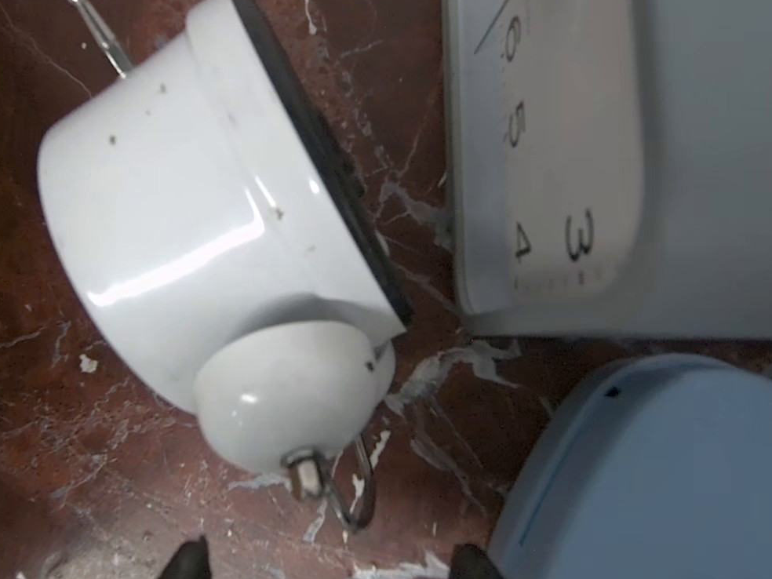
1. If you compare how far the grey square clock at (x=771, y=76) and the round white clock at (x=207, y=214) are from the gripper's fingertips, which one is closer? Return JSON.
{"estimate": "round white clock"}
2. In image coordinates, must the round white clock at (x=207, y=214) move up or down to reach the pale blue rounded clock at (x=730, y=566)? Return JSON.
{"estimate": "down"}
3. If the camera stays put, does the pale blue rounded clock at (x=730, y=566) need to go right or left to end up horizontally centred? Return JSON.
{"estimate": "left"}
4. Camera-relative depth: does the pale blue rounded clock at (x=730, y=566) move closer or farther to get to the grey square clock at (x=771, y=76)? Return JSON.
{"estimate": "closer"}
